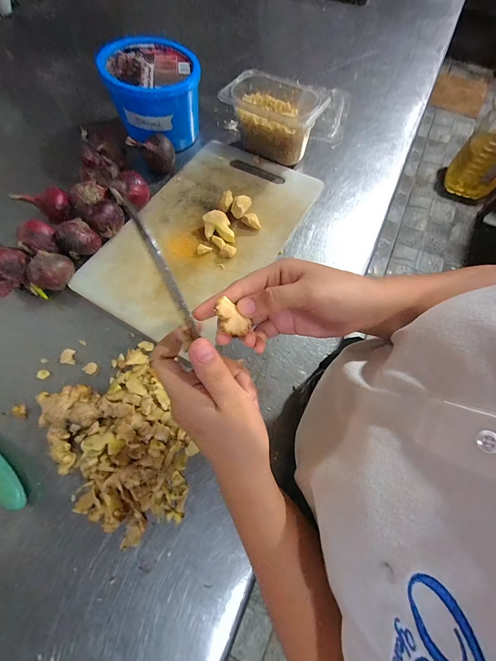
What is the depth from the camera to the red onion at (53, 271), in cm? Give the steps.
Edge pixels: (26, 271), (75, 271)
Actual size across the view: about 7.1 cm
Size in pixels = 75 - 26 = 49 px
Focal length: about 280 px
Depth = focal length * actual size / size in pixels = 280 * 7.1 / 49 = 40.6 cm
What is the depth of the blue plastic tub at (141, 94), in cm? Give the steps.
Edge pixels: (141, 35), (141, 141)
Actual size across the view: about 19.6 cm
Size in pixels = 141 - 35 = 106 px
Depth = focal length * actual size / size in pixels = 280 * 19.6 / 106 = 51.8 cm
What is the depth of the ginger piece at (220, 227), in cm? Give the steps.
Edge pixels: (203, 215), (234, 242)
Actual size across the view: about 6.7 cm
Size in pixels = sqrt((234 - 203)^2 + (242 - 215)^2) = 41 px
Depth = focal length * actual size / size in pixels = 280 * 6.7 / 41 = 45.8 cm
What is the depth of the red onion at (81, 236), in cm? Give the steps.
Edge pixels: (60, 223), (92, 255)
Actual size across the view: about 6.9 cm
Size in pixels = sqrt((92 - 60)^2 + (255 - 223)^2) = 45 px
Depth = focal length * actual size / size in pixels = 280 * 6.9 / 45 = 42.9 cm
